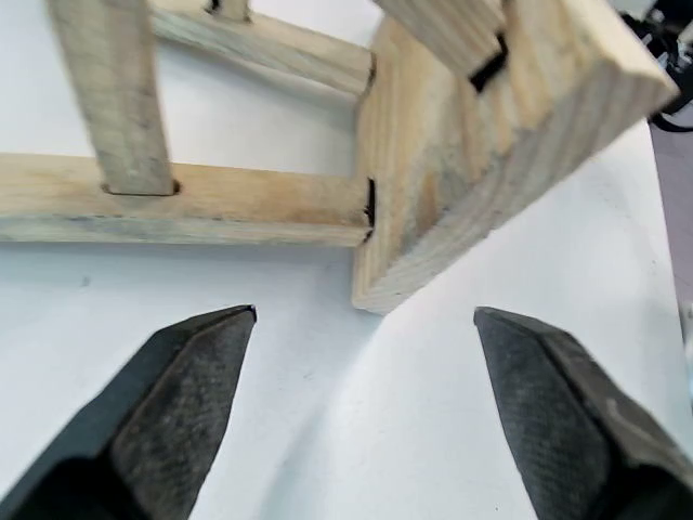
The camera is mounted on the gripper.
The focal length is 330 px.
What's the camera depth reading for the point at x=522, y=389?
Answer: 7.3 centimeters
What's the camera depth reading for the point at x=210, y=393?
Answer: 7.2 centimeters
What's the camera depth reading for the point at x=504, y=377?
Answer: 8.2 centimeters
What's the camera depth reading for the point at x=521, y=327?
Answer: 7.4 centimeters
